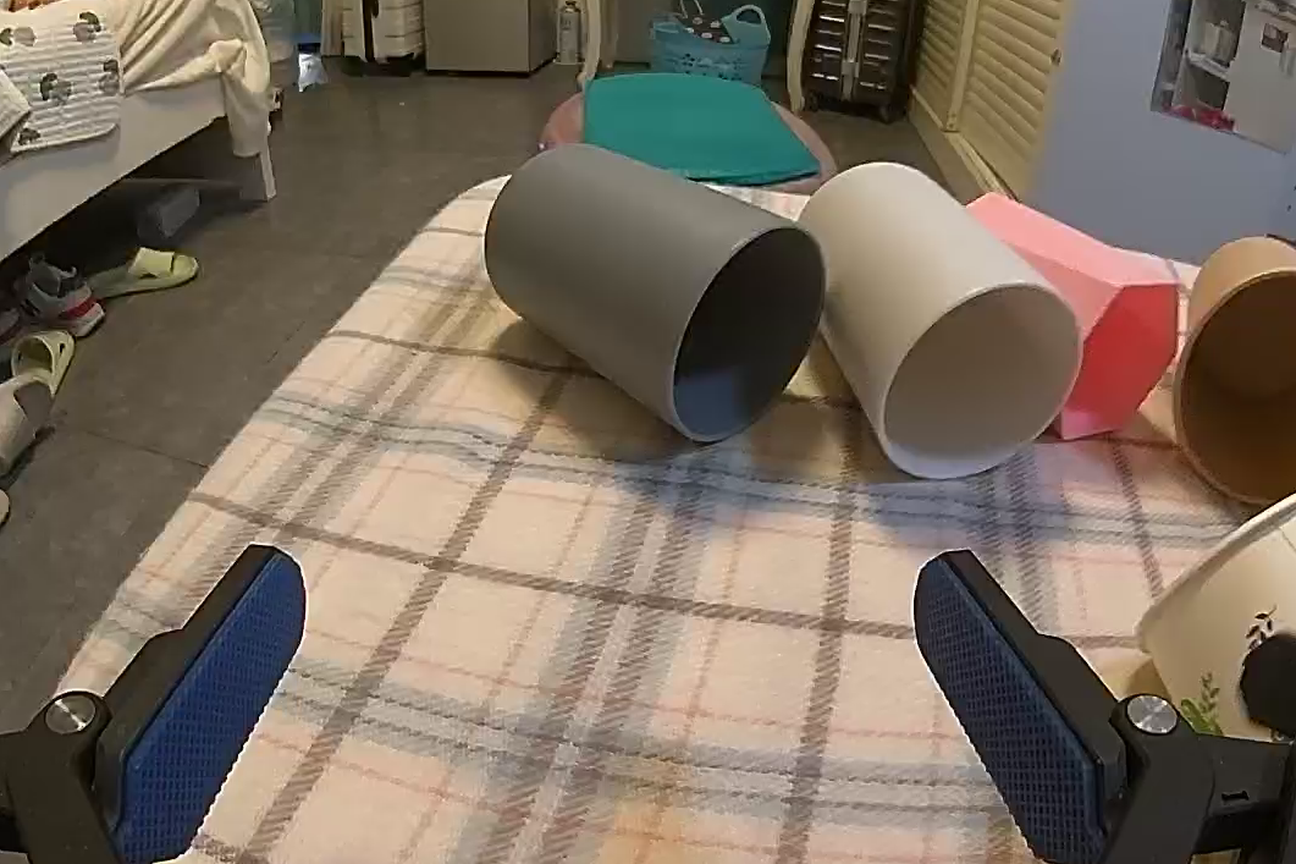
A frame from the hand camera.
(1) Any idea how wide the grey cup @ (691, 296) is? Report lengths in m. Return JSON.
Solution: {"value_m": 0.063}
(2) I need the length of the grey cup @ (691, 296). Report lengths in m. Return JSON.
Solution: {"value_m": 0.114}
(3) nearer the camera? the green cushion or the grey cup @ (691, 296)
Return JSON.
Solution: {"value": "grey cup"}
(4) Work out how far the white paper cup @ (955, 346) is from the camera's viewpoint. Report lengths in m. Return JSON.
Solution: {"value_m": 0.212}
